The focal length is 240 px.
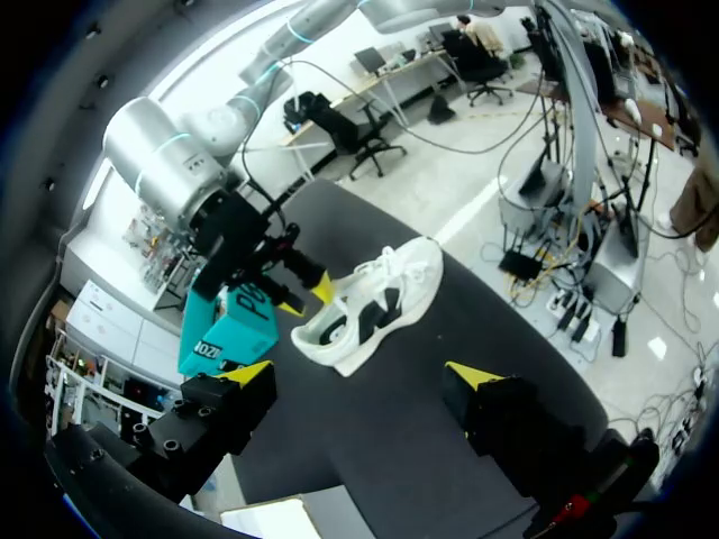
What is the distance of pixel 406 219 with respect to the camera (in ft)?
5.57

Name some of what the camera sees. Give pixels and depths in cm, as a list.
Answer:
- sneaker (376, 301): 36.4 cm

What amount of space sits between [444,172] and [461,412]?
79.44 inches

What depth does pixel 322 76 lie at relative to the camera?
2.32 m

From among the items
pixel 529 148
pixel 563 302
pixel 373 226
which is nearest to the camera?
pixel 373 226

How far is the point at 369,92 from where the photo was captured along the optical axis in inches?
94.07

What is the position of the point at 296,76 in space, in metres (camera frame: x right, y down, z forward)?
(-0.838, -2.585, 2.195)

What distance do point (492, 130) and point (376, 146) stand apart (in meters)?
1.22

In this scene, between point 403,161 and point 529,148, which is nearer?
point 529,148

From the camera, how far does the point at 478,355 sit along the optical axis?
0.30 m

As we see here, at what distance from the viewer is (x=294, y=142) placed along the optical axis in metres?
2.35

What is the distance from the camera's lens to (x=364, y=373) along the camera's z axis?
38.5 centimetres

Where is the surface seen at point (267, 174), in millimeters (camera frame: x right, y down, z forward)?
(-1245, -1359, 2820)

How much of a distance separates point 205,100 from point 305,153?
164.8 centimetres

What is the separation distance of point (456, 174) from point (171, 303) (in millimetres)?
4133

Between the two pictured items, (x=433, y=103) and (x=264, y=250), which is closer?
(x=264, y=250)

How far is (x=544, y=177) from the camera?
0.81 m

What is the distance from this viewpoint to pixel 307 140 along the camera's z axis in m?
2.79
